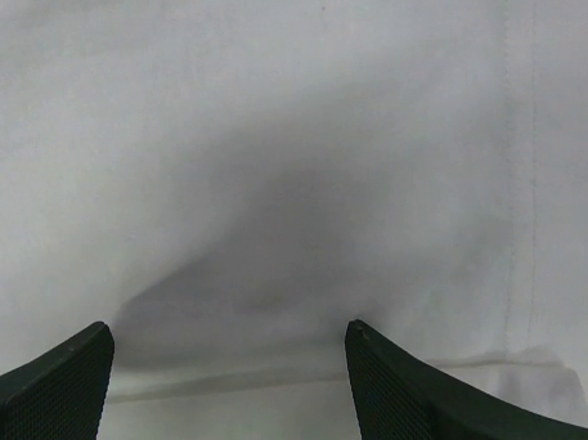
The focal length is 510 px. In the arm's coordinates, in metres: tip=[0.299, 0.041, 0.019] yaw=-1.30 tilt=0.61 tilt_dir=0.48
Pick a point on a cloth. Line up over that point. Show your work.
Cloth: at (218, 149)
Spot straight below the gripper: (229, 326)
Error right in the picture: about -0.002 m
Error up in the picture: about 0.053 m
Picture right, in the arm's axes = (cos(yaw), sin(yaw)) = (cos(-1.30), sin(-1.30)) = (0.267, -0.964)
Picture up, in the arm's axes = (-sin(yaw), cos(yaw)) = (0.964, 0.267)
Move = error right * picture right + error up * picture up = -0.002 * (0.267, -0.964) + 0.053 * (0.964, 0.267) = (0.051, 0.016) m
Target = tip + move = (0.299, 0.041) + (0.051, 0.016) = (0.350, 0.057) m
Distance to move = sqrt(0.051^2 + 0.016^2) = 0.053 m
Lined up before the move (within 0.02 m)? 0.053 >= 0.02, so no
